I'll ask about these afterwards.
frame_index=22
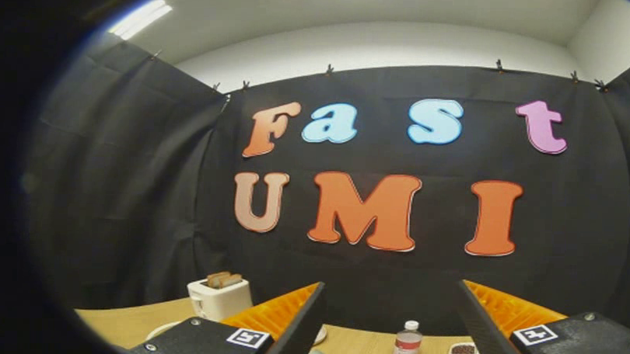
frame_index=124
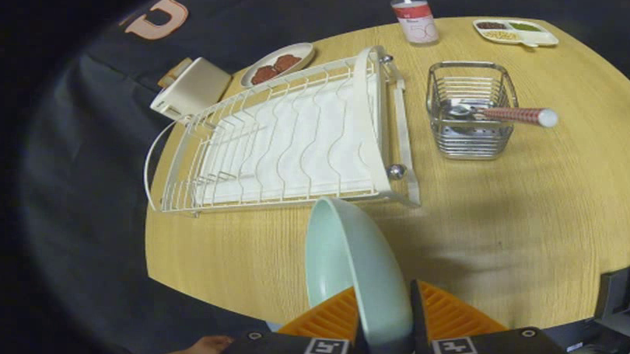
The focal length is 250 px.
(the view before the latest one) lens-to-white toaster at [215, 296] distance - 63.5 centimetres
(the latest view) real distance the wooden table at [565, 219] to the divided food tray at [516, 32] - 37.8 centimetres
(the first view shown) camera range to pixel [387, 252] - 71.3 centimetres
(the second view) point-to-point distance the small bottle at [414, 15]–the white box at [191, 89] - 52.0 centimetres
